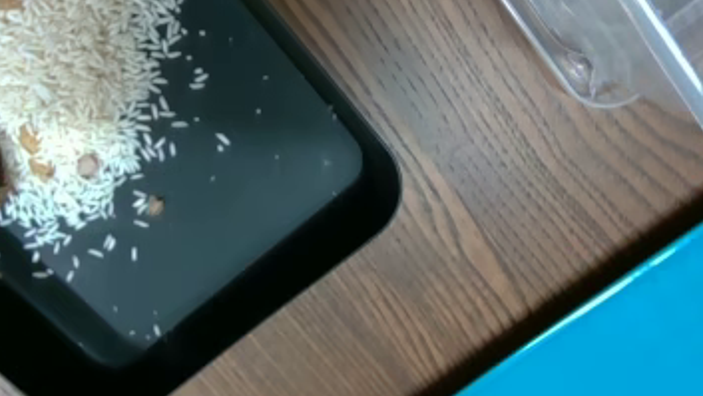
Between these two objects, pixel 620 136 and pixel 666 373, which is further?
pixel 666 373

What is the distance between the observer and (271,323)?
314 millimetres

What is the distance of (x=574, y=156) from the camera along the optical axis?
0.999ft

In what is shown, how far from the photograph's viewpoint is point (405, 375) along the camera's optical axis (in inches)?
13.05

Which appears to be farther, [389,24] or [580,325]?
[580,325]

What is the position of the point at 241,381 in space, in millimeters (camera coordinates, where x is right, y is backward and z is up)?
(-56, -323, -93)

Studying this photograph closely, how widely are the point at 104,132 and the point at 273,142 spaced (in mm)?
73

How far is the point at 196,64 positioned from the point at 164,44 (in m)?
0.015

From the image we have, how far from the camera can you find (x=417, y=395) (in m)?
0.336

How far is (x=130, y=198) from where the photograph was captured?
285 millimetres

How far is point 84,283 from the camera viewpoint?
0.971 ft

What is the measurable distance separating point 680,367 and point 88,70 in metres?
0.325

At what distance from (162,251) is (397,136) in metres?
0.120

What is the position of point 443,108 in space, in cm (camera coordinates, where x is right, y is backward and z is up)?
(4.0, -29.1, 3.9)

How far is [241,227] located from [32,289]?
0.104 metres

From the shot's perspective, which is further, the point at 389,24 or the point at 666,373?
the point at 666,373

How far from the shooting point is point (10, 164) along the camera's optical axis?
0.884 feet

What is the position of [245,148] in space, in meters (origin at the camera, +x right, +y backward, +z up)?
(-0.047, -0.284, 0.022)

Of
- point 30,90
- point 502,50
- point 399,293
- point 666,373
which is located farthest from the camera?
point 666,373

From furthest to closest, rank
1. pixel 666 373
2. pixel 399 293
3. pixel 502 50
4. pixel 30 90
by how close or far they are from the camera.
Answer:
pixel 666 373 → pixel 399 293 → pixel 502 50 → pixel 30 90

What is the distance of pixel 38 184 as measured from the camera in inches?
10.84

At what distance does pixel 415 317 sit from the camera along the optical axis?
0.322 metres

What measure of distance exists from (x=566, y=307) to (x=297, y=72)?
17.8 centimetres
